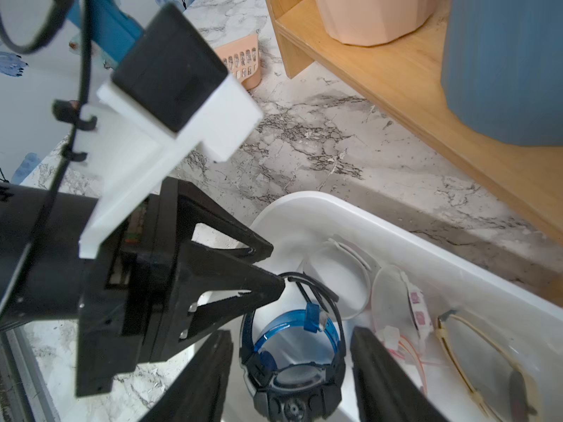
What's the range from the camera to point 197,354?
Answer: Roughly 8 cm
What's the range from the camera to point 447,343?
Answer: Roughly 17 cm
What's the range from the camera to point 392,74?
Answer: Roughly 20 cm
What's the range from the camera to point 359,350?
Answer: Roughly 8 cm
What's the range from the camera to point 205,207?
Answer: Roughly 14 cm
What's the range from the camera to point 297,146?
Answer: Roughly 30 cm
